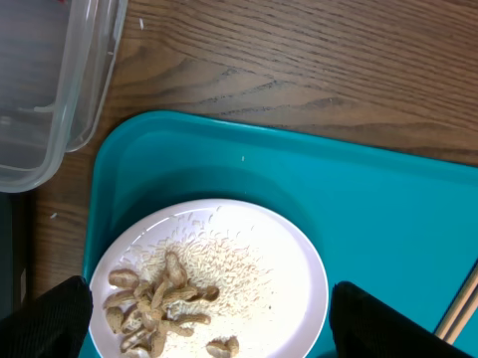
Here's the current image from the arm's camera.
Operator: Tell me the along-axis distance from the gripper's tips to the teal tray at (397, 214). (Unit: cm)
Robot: 15.6
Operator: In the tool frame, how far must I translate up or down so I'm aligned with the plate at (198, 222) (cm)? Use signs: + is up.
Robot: -6.2
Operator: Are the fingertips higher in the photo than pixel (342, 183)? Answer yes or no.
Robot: No
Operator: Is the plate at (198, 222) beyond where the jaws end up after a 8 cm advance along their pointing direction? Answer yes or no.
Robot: Yes
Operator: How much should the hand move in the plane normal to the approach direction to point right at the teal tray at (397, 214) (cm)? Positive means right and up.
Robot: (+15.3, -7.0)
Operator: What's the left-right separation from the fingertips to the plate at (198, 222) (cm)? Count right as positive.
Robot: -1.0
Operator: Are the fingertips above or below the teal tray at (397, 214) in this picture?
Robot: Below
